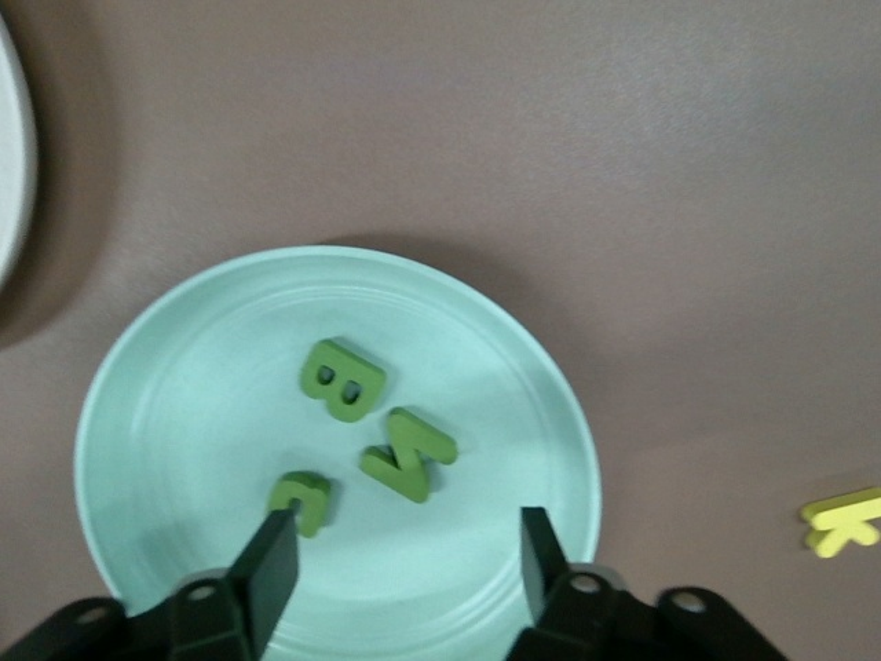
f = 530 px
Query: Forward distance along the tool axis, fingertips to the yellow letter near (x=844, y=522)? Measure in millimetres.
Result: 48mm
Query: You're trying to reach the yellow letter near (x=844, y=522). Move left or right?
Result: right
Query: Compute the left/right, up/down and forward/back components of the move to the pale green plate near (x=181, y=413), in the hand frame. Measure in millimetres.
Result: left 92mm; up 22mm; forward 49mm
